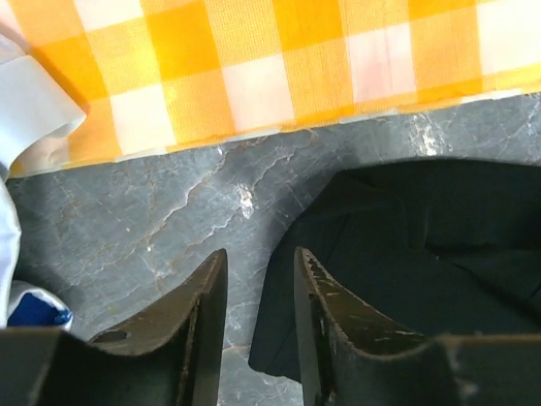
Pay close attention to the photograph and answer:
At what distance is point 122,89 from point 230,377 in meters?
0.175

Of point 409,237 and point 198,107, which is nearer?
point 198,107

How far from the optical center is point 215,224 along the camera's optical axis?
0.659 feet

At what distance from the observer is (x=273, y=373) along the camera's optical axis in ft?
0.773

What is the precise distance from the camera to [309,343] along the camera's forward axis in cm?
10.3

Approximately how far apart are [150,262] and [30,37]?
0.378 feet

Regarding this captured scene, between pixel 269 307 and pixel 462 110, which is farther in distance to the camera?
pixel 269 307

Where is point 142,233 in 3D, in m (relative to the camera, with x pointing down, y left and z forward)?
(0.016, 0.065, 0.204)

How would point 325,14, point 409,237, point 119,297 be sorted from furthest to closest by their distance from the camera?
point 119,297 > point 409,237 > point 325,14

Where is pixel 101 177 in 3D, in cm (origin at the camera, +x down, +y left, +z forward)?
(-1.2, 8.1, 19.2)

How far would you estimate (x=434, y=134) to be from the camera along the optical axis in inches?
7.13

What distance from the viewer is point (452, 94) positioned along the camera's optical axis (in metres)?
0.164

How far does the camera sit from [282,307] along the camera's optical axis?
213mm

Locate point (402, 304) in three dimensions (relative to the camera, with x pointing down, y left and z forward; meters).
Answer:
(0.054, -0.070, 0.215)

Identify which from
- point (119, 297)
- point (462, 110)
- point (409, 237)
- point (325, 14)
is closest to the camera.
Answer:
point (325, 14)

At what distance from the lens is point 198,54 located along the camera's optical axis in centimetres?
16.2

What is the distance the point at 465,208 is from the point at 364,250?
0.166ft

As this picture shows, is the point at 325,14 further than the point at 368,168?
No

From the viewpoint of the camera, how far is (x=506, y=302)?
0.698 ft

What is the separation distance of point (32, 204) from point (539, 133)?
241 mm

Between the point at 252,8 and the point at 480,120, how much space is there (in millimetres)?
109

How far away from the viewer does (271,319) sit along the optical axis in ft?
0.711

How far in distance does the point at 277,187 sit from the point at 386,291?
0.267 ft
